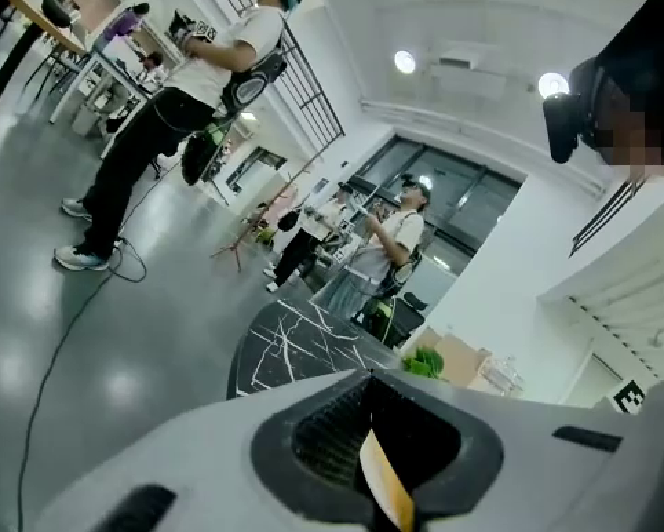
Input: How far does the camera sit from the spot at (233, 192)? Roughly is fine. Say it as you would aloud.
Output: Seven hundred twenty-six centimetres
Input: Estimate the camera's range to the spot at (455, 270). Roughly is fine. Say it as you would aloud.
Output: Three hundred twenty-seven centimetres
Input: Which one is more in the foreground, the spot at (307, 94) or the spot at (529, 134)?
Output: The spot at (529, 134)
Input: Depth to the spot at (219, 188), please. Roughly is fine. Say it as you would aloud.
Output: Seven hundred thirty-eight centimetres
